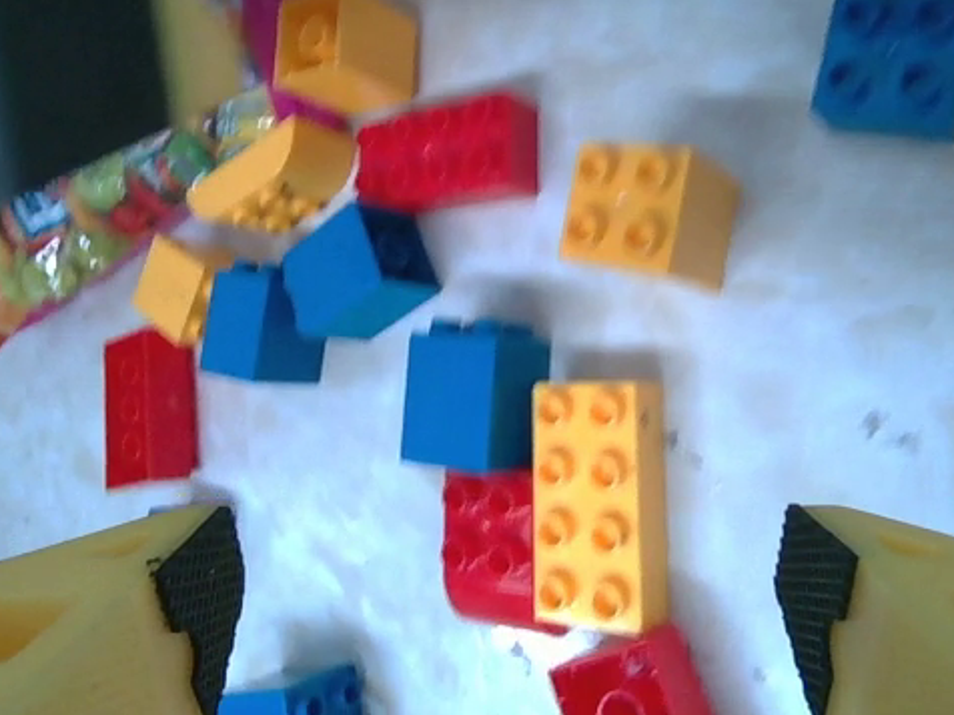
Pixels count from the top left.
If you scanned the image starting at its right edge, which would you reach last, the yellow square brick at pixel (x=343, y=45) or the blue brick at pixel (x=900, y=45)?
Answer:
the yellow square brick
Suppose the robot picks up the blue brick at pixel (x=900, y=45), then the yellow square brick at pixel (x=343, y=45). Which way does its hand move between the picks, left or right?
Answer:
left
